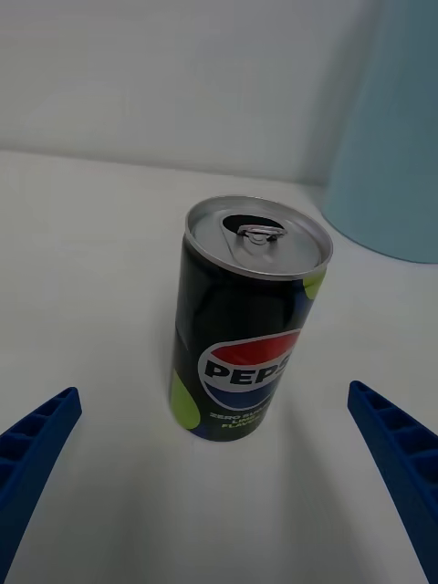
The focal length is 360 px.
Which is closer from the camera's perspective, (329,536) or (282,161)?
(329,536)

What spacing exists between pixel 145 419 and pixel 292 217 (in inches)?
4.58

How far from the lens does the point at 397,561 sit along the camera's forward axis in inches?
5.41

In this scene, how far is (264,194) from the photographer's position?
39.8 centimetres

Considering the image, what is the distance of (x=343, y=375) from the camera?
212 mm

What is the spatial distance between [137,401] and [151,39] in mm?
342

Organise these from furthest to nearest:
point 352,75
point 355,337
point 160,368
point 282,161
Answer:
point 282,161, point 352,75, point 355,337, point 160,368

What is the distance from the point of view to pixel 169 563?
0.129m

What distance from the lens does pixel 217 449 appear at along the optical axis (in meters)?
0.166

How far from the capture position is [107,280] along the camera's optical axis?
0.255 metres

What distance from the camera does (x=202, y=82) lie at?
1.203 feet

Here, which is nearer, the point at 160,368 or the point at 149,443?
the point at 149,443

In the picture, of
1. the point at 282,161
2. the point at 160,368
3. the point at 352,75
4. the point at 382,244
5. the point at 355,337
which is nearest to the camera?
the point at 160,368

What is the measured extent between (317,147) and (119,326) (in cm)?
31.8

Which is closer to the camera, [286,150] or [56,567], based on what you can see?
[56,567]

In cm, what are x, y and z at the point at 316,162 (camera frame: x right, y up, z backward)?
(11.6, 15.4, -42.1)

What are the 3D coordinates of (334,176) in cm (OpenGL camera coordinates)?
(11.7, 11.8, -35.9)

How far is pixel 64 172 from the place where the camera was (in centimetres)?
38.5

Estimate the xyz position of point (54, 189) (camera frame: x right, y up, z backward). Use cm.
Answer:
(-16.2, 10.4, -35.3)

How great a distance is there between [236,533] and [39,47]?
17.13 inches

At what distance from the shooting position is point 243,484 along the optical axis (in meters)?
0.154

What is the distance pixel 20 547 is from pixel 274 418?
0.386 feet

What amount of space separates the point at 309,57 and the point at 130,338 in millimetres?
330
